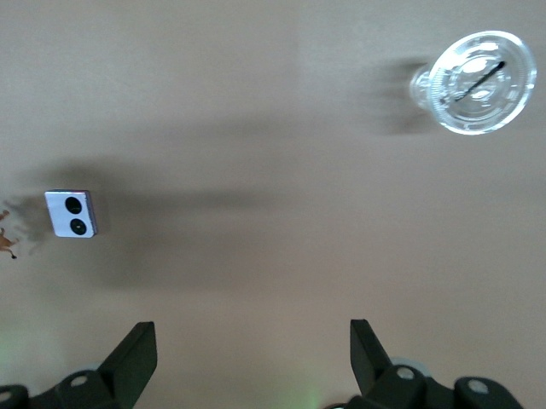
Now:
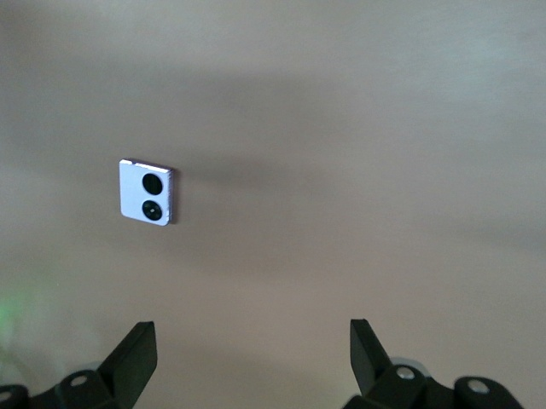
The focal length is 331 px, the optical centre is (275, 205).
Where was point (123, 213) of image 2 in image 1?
[57, 234]
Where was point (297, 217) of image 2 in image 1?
[188, 208]
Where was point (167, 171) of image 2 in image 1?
[83, 193]
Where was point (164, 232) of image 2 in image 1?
[94, 243]
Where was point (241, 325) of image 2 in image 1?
[173, 309]
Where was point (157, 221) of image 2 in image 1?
[84, 235]
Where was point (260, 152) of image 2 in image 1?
[147, 164]
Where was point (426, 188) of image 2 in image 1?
[270, 165]
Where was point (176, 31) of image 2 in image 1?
[64, 88]
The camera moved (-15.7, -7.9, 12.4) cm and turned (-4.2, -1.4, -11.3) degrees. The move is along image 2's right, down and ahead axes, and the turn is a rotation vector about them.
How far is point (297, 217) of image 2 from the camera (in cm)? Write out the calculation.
Match in image 1: (188, 208)
Lens distortion: small
Corrected for the turn = (188, 208) rotated by (4.2, 1.4, 11.3) degrees = (200, 168)
Shift in x = 200 − 297 = -97 px
Pixels from centre = 200 − 275 = -75 px
Depth = (focal length × move right − pixels from centre × move ahead) / shift = (331 × (-15.7) − (-75) × 12.4) / (-97) = (-5196.7 − (-930)) / (-97) = -4266.7 / (-97) = 44.0 cm
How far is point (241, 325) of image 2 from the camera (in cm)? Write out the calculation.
Match in image 1: (173, 309)
Lens distortion: small
Corrected for the turn = (173, 309) rotated by (4.2, 1.4, 11.3) degrees = (168, 262)
Shift in x = 168 − 241 = -73 px
Pixels from centre = 168 − 275 = -107 px
Depth = (focal length × move right − pixels from centre × move ahead) / shift = (331 × (-15.7) − (-107) × 12.4) / (-73) = (-5196.7 − (-1326.8)) / (-73) = -3869.9 / (-73) = 53.0 cm
